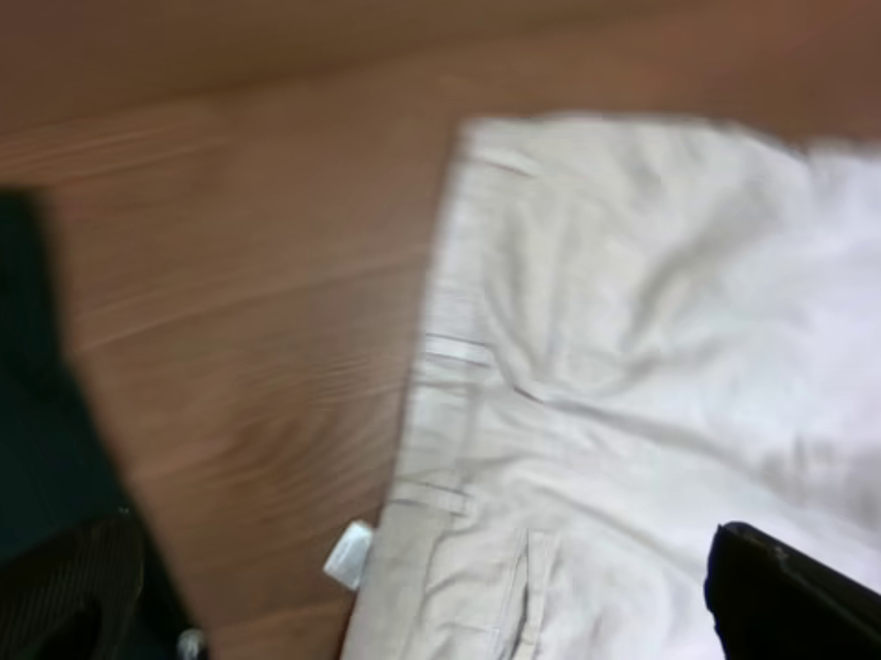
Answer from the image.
gripper tip distance to the white label at pixel (349, 552) (cm):
33.0
